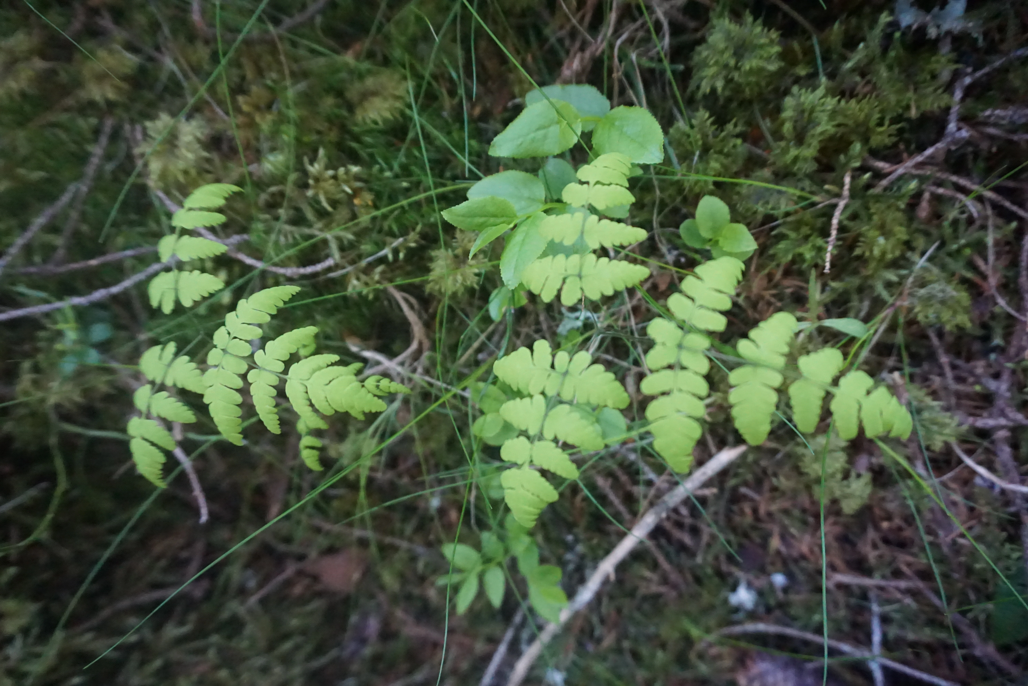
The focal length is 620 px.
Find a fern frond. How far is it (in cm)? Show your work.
Position in the image: (560, 375)
Endpoints: (496, 360), (627, 394)
Apparent size = sqrt((627 - 496)^2 + (394 - 360)^2) = 135 px
Actual size ≈ 5.4 cm
Depth = focal length * actual size / apparent size = 620 * 5.4 / 135 = 24.8 cm
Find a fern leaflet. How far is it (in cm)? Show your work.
Position in the image: (760, 375)
Endpoints: (745, 439), (776, 314)
Apparent size = sqrt((776 - 745)^2 + (439 - 314)^2) = 129 px
Actual size ≈ 4.5 cm
Depth = focal length * actual size / apparent size = 620 * 4.5 / 129 = 21.6 cm
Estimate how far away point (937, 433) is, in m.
0.307
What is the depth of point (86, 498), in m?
0.356
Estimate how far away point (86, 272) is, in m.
0.337
